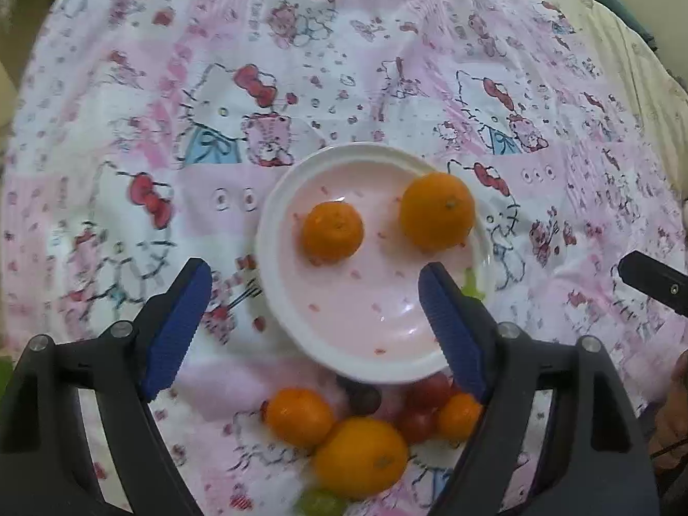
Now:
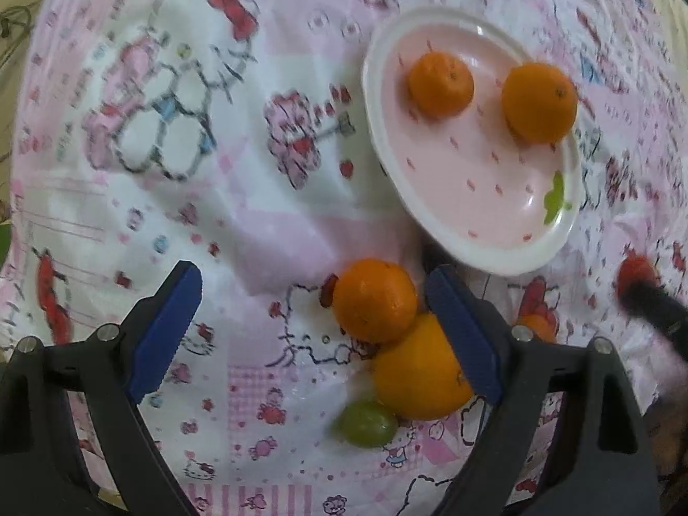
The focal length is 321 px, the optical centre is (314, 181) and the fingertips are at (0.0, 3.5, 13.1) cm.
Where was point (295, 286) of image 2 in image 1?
[239, 412]
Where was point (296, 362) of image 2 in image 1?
[252, 465]
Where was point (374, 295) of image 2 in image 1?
[292, 416]
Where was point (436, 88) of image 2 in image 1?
[325, 239]
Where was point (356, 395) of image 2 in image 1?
[307, 483]
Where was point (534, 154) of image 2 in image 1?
[441, 257]
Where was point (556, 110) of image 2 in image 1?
[448, 222]
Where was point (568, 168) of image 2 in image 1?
[479, 259]
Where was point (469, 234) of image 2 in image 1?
[376, 352]
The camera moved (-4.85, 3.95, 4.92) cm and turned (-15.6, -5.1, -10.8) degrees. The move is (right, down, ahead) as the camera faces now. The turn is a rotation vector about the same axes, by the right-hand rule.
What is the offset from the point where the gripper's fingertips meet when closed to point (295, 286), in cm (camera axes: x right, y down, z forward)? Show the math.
Same point in image 1: (239, 412)
Lens distortion: too large to triangulate
Depth by eye ≈ 16.0 cm
Right of the camera ≈ -1.0 cm
Down from the camera ≈ 5.5 cm
Offset = (right, down, depth) - fingertips = (-1.0, 5.5, 16.0) - (0.0, 3.5, 13.1) = (-1.0, 2.0, 2.9) cm
Between the fingers? no
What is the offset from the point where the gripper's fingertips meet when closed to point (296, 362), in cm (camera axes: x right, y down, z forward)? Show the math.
Same point in image 1: (252, 465)
Lens distortion: too large to triangulate
Depth by eye ≈ 14.9 cm
Right of the camera ≈ -0.9 cm
Down from the camera ≈ 9.5 cm
Offset = (right, down, depth) - fingertips = (-0.9, 9.5, 14.9) - (0.0, 3.5, 13.1) = (-0.9, 6.0, 1.8) cm
Between the fingers? no
